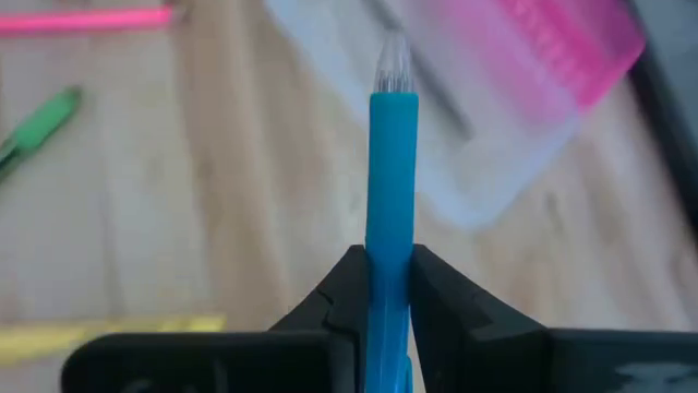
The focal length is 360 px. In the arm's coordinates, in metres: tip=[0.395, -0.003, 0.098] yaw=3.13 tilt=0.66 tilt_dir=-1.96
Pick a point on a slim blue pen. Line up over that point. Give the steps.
Slim blue pen: at (389, 174)
Going straight down, the gripper lands at: (315, 273)
Error right in the picture ≈ -0.006 m (as if seen from straight overhead; perspective puts the point's pixel right of the landing spot)
Error up in the picture ≈ 0.020 m
Picture right, in the arm's axes = (cos(yaw), sin(yaw)) = (cos(3.13), sin(3.13)) = (-1.000, 0.012)
Picture up, in the arm's axes = (-sin(yaw), cos(yaw)) = (-0.012, -1.000)
Move = error right * picture right + error up * picture up = -0.006 * (-1.000, 0.012) + 0.020 * (-0.012, -1.000) = (0.006, -0.020) m
Target = tip + move = (0.395, -0.003) + (0.006, -0.020) = (0.401, -0.023) m
Distance to move = sqrt(0.006^2 + (-0.020)^2) = 0.021 m
Lined up already (within 0.02 m)? 0.021 >= 0.02, so no
